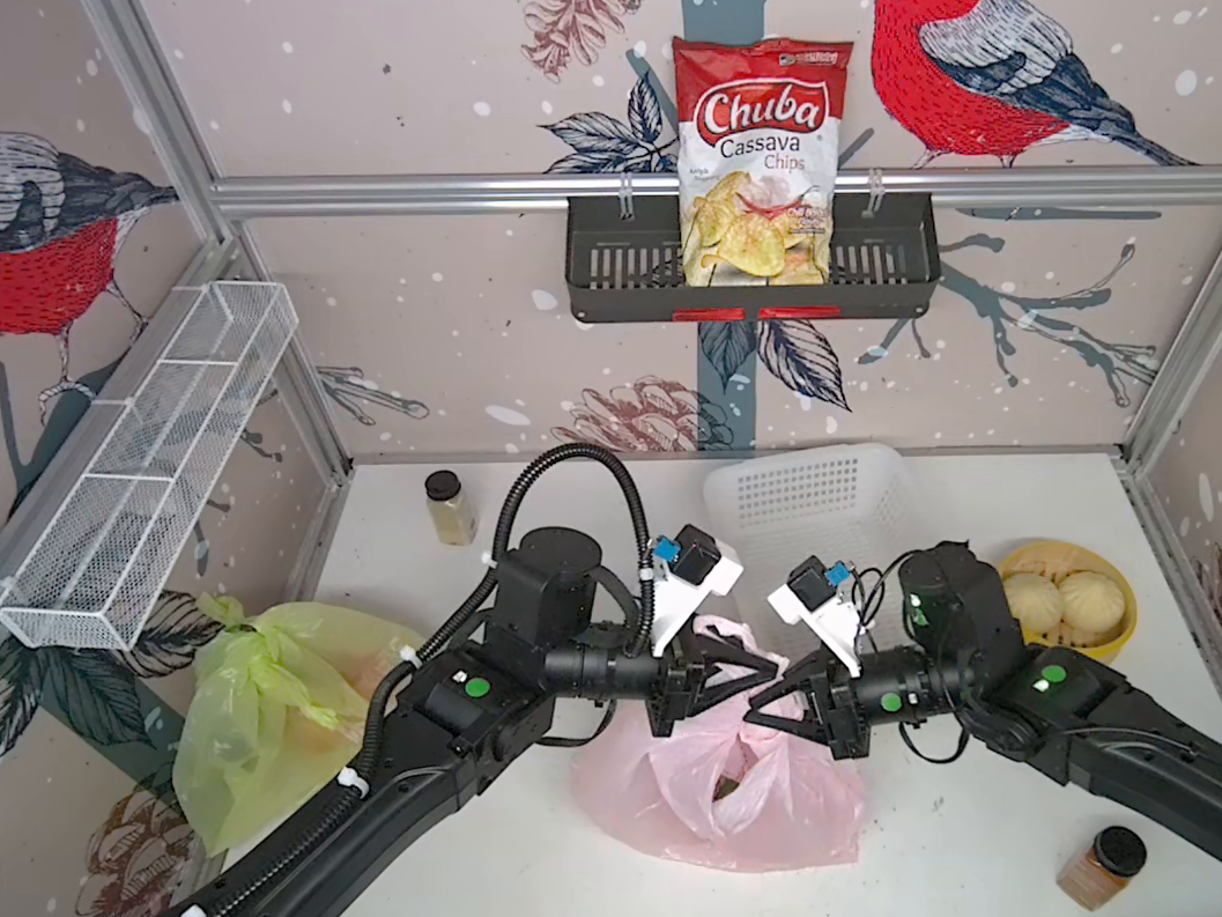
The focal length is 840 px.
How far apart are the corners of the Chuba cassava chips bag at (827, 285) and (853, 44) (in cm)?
23.9
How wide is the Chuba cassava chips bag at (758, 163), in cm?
16.4
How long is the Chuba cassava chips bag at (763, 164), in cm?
24.8
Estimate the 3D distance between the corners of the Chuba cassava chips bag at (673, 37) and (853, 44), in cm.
18.5
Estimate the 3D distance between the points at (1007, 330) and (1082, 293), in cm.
10.1
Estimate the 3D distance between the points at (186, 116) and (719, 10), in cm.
56.5
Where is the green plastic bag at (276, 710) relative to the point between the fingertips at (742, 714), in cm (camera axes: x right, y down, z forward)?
-44.7, 2.2, 11.5
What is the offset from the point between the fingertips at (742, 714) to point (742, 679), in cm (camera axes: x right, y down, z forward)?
-0.2, -3.5, -3.1
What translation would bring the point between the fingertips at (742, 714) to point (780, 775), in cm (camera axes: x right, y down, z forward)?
2.9, 4.4, -2.6
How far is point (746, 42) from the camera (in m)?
0.869
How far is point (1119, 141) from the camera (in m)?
0.947
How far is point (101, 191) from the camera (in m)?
0.812
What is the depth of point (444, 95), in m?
0.912
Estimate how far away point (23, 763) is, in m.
0.700
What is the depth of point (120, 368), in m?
0.814
